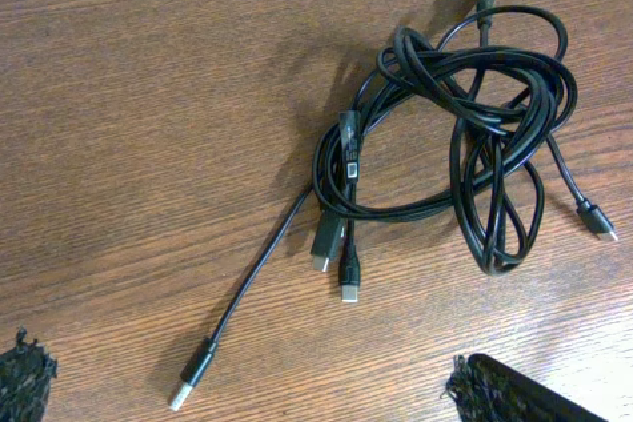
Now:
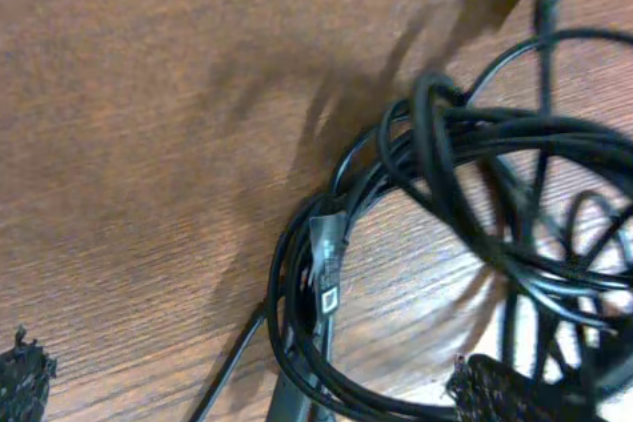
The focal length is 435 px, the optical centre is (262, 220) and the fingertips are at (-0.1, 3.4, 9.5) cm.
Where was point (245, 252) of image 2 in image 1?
[297, 152]
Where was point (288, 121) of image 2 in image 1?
[324, 75]
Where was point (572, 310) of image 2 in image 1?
[493, 129]
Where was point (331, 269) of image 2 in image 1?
[353, 148]
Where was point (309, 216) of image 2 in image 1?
[339, 123]
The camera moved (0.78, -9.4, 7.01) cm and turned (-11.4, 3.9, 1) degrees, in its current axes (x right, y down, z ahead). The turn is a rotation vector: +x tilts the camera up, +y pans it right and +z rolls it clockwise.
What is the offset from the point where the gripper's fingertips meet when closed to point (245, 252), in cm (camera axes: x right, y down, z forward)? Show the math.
Match in image 1: (297, 152)
Lens distortion: small
With the camera's turn undone = (297, 152) rotated by (11.4, -3.9, -1) degrees = (266, 59)
Parallax in y = 59 - 252 = -193 px
Pixels from centre = 59 - 220 = -161 px
Depth = (focal length × move down - pixels from centre × move ahead) / parallax = (435 × (-9.4) - (-161) × 7.01) / (-193) = (-4089 - (-1128.61)) / (-193) = -2960.39 / (-193) = 15.3 cm
Right of the camera = (x - centre x) × depth / focal length = (245 - 262) × 15.3 / 435 = -0.6 cm
Down from the camera = (y - centre y) × depth / focal length = (252 - 220) × 15.3 / 435 = 1.1 cm
From the fingertips = (right, down, depth) - fingertips = (-0.6, 1.1, 15.3) - (-0.1, 3.4, 9.5) = (-0.5, -2.3, 5.8) cm
Between the fingers? no
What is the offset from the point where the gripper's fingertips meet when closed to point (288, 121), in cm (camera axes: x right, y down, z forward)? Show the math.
Match in image 1: (324, 75)
Lens distortion: small
With the camera's turn undone = (324, 75) rotated by (11.4, -3.9, -1) degrees = (295, -29)
Parallax in y = -29 - 121 = -150 px
Pixels from centre = -29 - 220 = -249 px
Depth = (focal length × move down - pixels from centre × move ahead) / parallax = (435 × (-9.4) - (-249) × 7.01) / (-150) = (-4089 - (-1745.49)) / (-150) = -2343.51 / (-150) = 15.6 cm
Right of the camera = (x - centre x) × depth / focal length = (288 - 262) × 15.6 / 435 = 0.9 cm
Down from the camera = (y - centre y) × depth / focal length = (121 - 220) × 15.6 / 435 = -3.6 cm
From the fingertips = (right, down, depth) - fingertips = (0.9, -3.6, 15.6) - (-0.1, 3.4, 9.5) = (1.0, -7.0, 6.1) cm
Between the fingers? no
